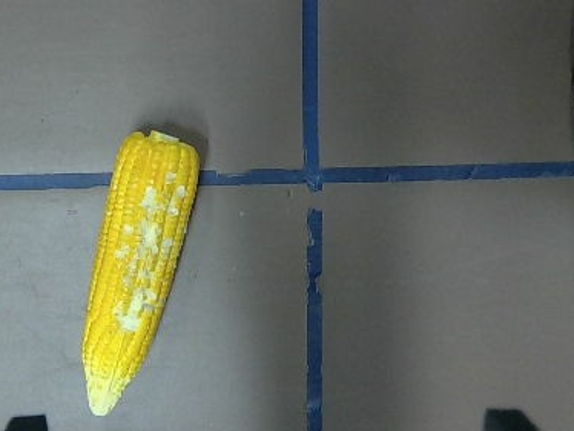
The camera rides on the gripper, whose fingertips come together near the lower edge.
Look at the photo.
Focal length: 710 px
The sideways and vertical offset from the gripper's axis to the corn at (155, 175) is 0.043 m left and 0.028 m up.
